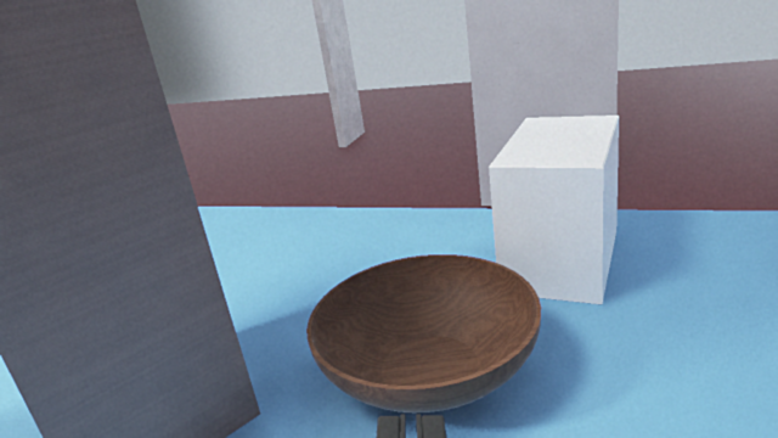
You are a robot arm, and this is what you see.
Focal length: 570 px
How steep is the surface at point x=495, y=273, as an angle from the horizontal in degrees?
80
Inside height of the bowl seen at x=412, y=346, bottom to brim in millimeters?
34
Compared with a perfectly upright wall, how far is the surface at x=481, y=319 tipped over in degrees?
55
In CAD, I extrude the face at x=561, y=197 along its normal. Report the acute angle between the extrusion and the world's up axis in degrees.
90
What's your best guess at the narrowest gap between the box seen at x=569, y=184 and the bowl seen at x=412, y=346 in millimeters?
21
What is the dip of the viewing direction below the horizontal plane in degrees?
24
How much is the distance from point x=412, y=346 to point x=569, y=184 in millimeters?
118
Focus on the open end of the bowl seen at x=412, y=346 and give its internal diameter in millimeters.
108
